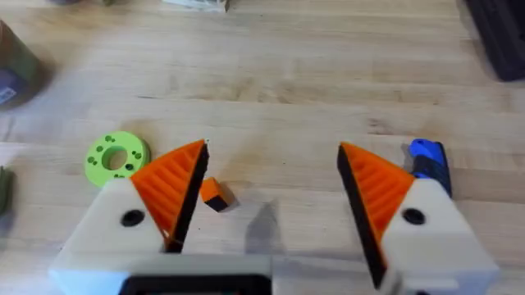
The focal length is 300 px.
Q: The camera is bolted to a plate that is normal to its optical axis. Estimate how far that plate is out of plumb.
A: About 70°
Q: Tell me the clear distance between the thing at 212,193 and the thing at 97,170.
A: About 0.108 m
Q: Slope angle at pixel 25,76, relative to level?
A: About 85°
